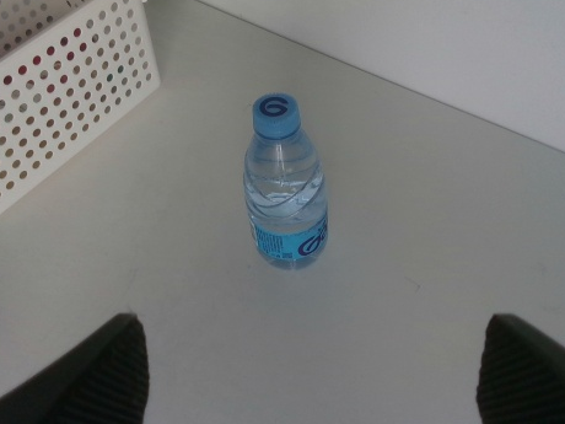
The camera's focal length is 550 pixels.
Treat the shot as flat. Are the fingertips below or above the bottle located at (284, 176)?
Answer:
The fingertips appear below the bottle located at (284, 176) in the shot.
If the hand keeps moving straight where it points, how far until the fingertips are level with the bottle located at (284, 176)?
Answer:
That'd be 28.4 cm.
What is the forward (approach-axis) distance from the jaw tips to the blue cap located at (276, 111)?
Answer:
Roughly 27.4 cm ahead of the tips.
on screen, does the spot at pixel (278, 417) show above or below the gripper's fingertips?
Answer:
In the picture, the spot at pixel (278, 417) is below the gripper's fingertips.
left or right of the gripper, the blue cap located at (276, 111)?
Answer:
Hmm, left.
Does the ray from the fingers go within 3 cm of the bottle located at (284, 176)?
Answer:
no
